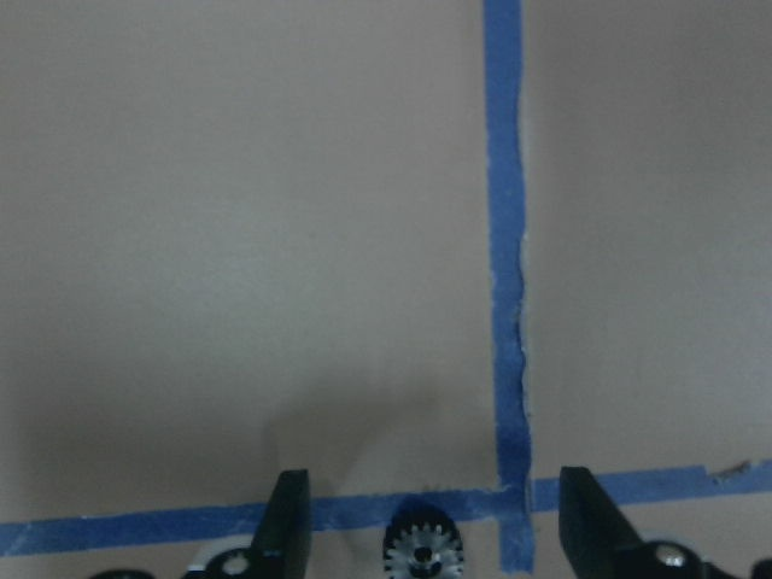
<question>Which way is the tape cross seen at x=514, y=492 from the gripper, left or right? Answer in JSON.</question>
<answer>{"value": "right"}</answer>
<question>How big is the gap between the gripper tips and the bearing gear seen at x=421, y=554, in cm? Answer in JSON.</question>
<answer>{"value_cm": 1.7}</answer>
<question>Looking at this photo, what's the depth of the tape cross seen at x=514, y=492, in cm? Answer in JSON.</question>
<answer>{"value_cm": 15.9}</answer>
